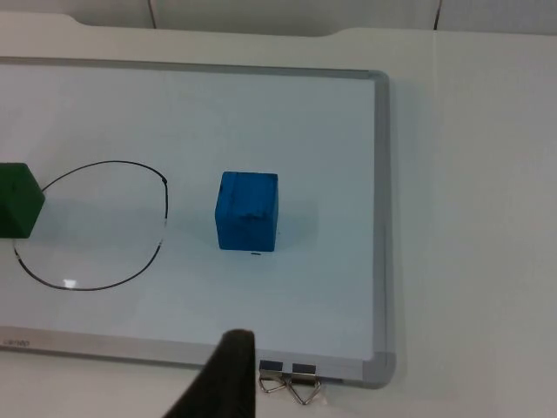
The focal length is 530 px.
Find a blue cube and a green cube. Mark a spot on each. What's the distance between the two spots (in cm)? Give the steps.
Blue cube: pixel (247, 211), depth ≈ 44.2 cm
Green cube: pixel (17, 201), depth ≈ 48.0 cm
Gap in the image plane ≈ 20.8 cm
Depth gap = 48.0 - 44.2 = 3.8 cm
Straight-line distance = sqrt(gap in the image plane^2 + depth gap^2) = sqrt(20.8^2 + 3.8^2) = 21.1 cm
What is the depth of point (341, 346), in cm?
41.6
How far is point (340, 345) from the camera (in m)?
0.417
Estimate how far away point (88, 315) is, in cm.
44.3
